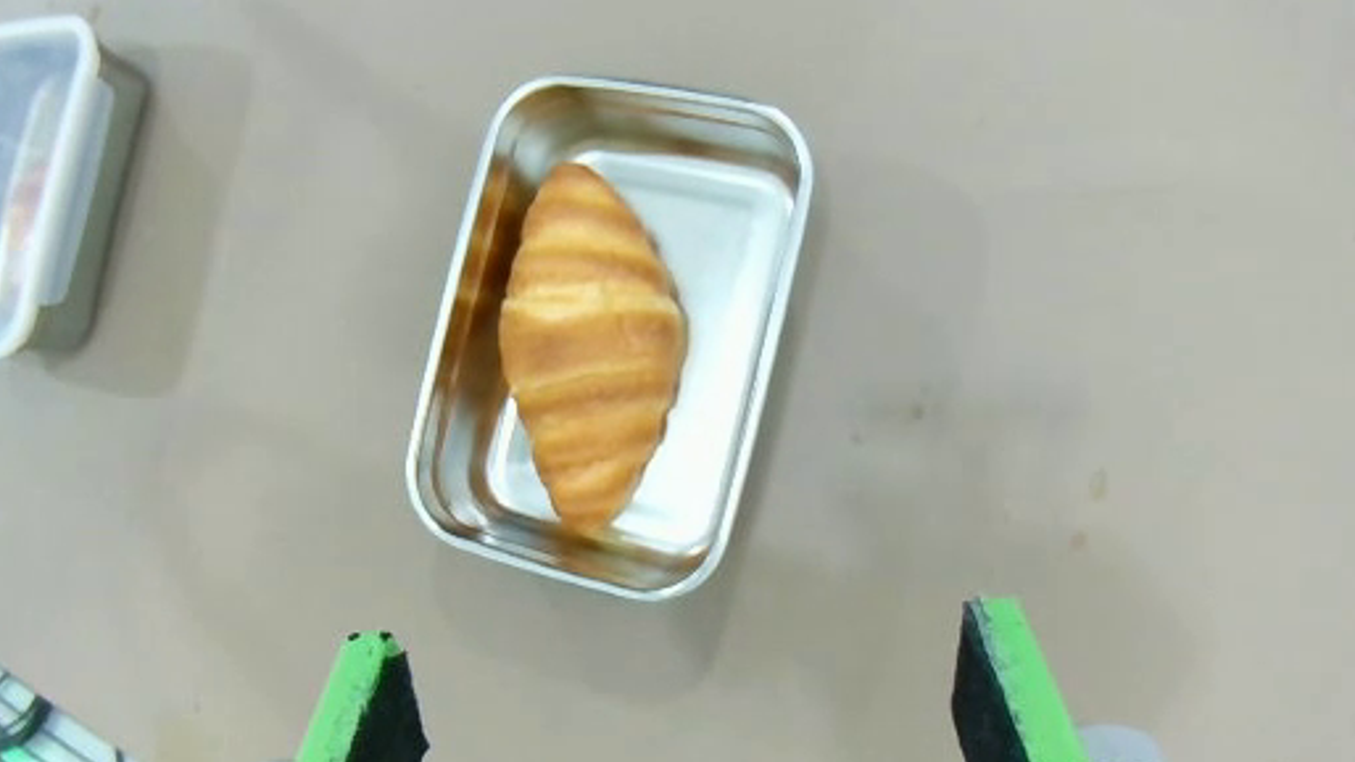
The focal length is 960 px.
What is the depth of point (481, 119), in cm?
41.7
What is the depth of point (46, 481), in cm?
47.4
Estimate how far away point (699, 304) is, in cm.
38.7
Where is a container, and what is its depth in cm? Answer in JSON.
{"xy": [30, 162], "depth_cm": 49.0}
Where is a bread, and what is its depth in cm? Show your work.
Position in the image: (594, 320)
Edges: (553, 505), (623, 202)
Size in the image = sqrt((623 - 553)^2 + (505 - 202)^2) = 311 px
Real size ≈ 12.2 cm
Depth = focal length * real size / size in the image = 960 * 12.2 / 311 = 37.7 cm
